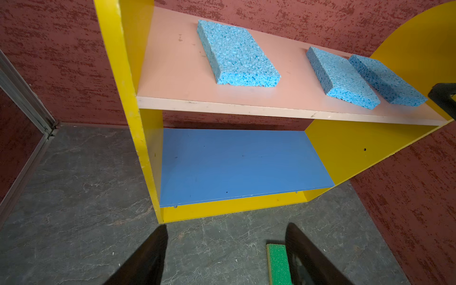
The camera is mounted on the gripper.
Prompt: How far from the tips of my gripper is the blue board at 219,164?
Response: 33.3 centimeters

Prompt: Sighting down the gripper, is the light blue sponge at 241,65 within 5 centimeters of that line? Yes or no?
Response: no

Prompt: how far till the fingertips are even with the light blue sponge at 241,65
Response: 13.4 centimeters

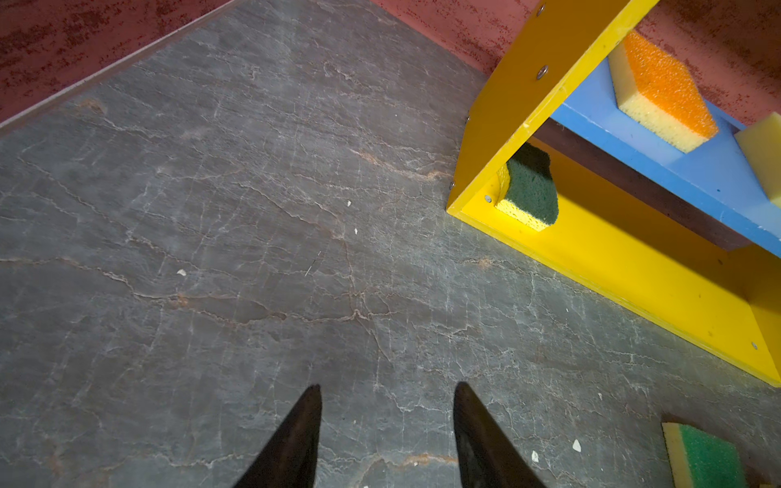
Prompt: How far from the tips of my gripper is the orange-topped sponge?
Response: 27.4 centimeters

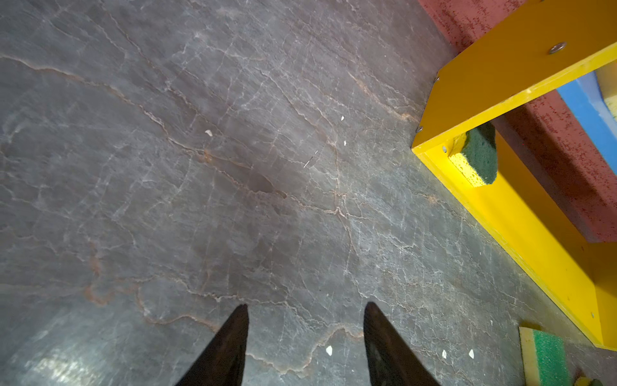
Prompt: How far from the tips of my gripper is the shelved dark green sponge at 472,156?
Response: 31.5 centimeters

